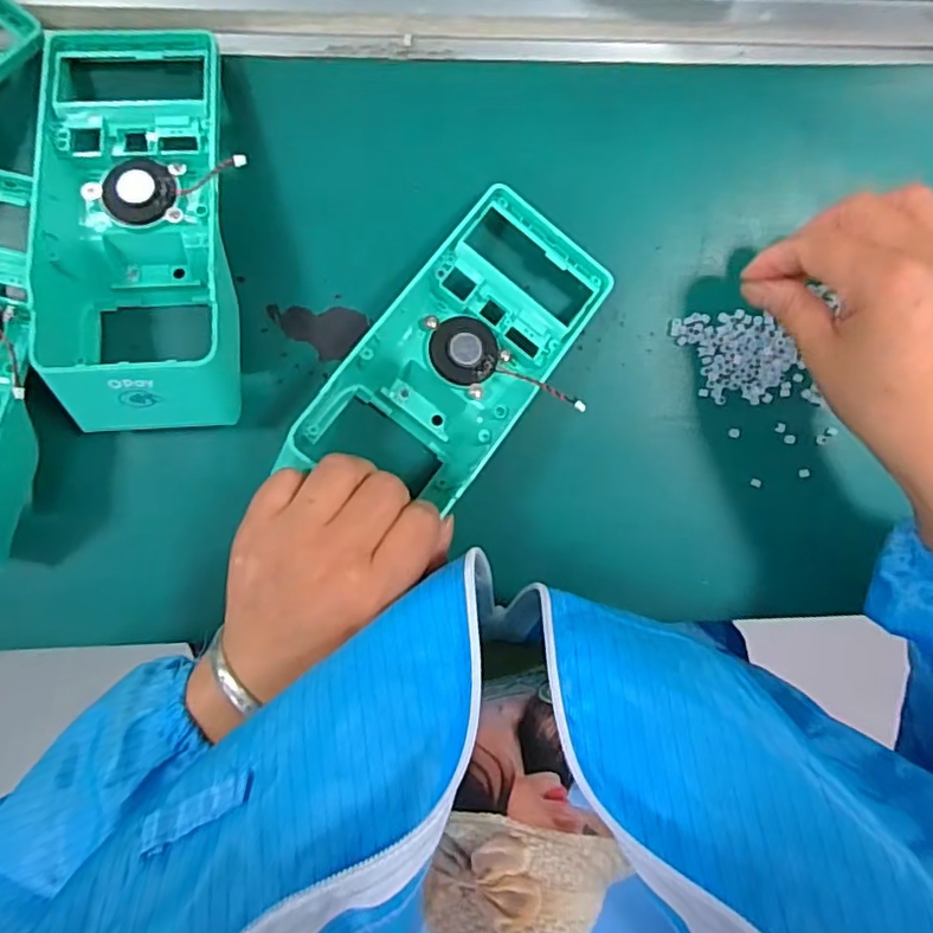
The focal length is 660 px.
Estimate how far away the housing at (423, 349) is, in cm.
33.6
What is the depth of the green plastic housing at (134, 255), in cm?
31.1
